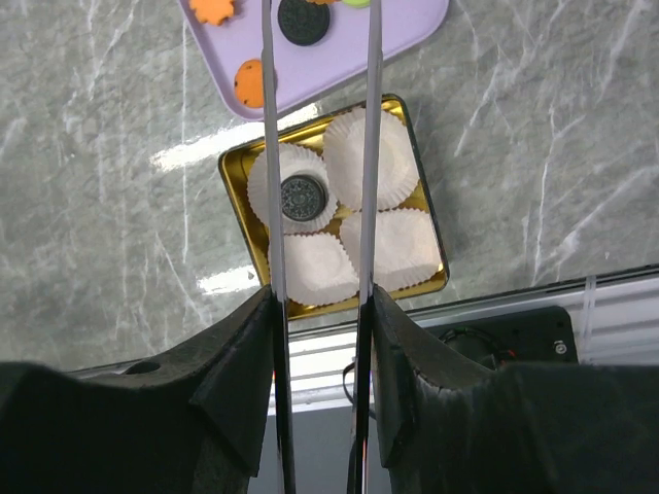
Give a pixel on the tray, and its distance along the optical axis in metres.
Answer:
[391,27], 0.347 metres

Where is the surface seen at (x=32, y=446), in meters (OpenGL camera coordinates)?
(-0.026, -0.017, -0.035)

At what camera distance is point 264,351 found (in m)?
0.12

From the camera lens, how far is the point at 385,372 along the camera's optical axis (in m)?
0.09

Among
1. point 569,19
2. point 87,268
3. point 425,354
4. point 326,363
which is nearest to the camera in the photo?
point 425,354

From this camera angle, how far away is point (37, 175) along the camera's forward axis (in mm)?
468

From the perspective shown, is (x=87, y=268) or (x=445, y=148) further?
(x=87, y=268)

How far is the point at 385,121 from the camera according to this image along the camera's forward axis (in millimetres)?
357

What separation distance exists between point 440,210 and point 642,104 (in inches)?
7.15

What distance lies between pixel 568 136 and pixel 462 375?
34.6 cm

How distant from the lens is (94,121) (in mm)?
435

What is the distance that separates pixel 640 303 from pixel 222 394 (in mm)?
416

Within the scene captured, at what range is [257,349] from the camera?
0.11m

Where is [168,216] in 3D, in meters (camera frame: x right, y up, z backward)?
(-0.187, 0.031, -0.446)

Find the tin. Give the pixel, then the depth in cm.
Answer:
[235,206], 37.4 cm

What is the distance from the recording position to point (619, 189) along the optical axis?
347 mm

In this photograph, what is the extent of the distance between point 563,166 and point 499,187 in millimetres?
55

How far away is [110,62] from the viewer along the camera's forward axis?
0.41 m

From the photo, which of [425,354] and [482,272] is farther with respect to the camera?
[482,272]
